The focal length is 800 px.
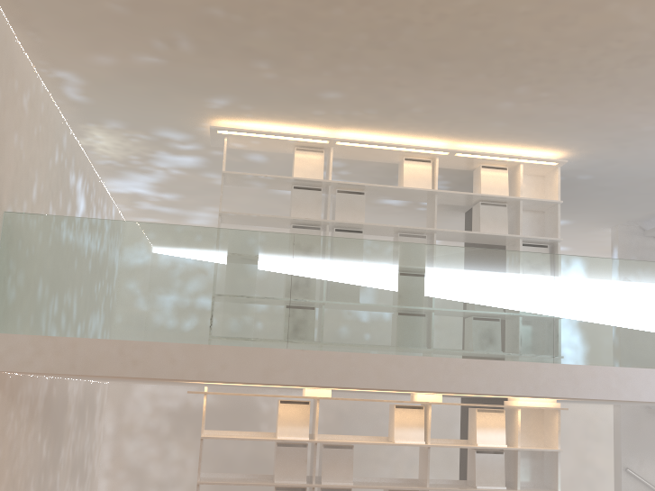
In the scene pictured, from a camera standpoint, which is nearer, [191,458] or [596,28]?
[596,28]

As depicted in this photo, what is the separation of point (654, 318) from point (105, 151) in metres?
4.94

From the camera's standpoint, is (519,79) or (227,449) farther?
(227,449)

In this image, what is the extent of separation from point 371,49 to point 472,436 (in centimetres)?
328

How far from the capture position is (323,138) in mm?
6446

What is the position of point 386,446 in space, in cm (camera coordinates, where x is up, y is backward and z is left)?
(-260, -1031, -76)

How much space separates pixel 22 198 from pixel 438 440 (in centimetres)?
372

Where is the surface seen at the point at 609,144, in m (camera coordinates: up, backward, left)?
(0.82, -6.42, -2.30)

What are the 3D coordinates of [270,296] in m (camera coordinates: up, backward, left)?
(-0.33, -5.22, 0.37)

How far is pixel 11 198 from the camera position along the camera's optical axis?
5283 millimetres

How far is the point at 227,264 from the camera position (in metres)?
5.22

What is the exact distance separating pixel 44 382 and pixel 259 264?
2501mm

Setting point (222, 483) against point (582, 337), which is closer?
point (582, 337)

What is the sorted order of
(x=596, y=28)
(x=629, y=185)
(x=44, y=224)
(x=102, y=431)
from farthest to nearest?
1. (x=102, y=431)
2. (x=629, y=185)
3. (x=44, y=224)
4. (x=596, y=28)

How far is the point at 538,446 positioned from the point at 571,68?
128 inches

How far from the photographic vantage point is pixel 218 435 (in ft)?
20.5

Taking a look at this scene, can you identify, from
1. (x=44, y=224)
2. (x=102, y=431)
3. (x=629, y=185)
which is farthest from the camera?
(x=102, y=431)

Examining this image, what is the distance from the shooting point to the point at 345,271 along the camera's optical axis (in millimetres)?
5308

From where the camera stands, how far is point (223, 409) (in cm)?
1015

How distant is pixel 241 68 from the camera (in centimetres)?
538

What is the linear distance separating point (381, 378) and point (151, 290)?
1568 millimetres

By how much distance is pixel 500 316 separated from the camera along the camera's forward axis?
5383 millimetres

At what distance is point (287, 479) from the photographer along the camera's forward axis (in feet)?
20.1
